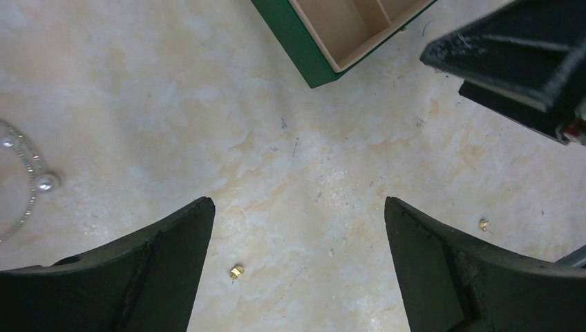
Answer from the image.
1. does the gold stud at (235, 270) fall within 8 cm of gripper tips
Nope.
